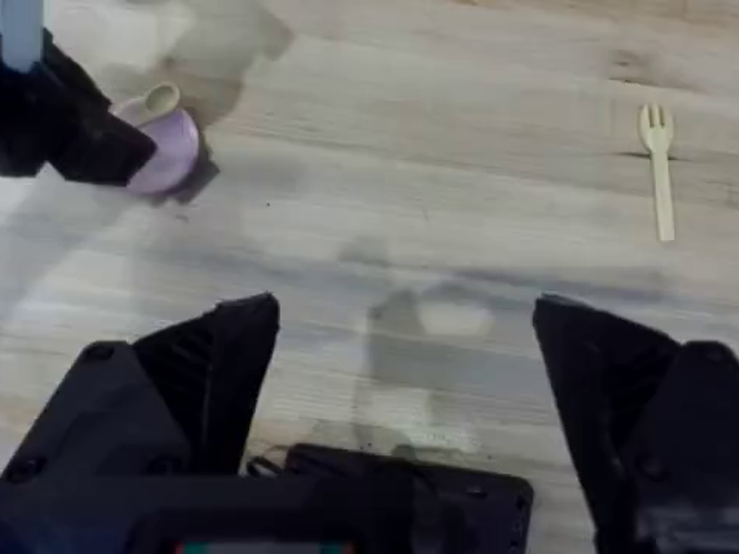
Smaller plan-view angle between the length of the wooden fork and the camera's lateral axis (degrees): 89°
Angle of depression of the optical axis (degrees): 85°
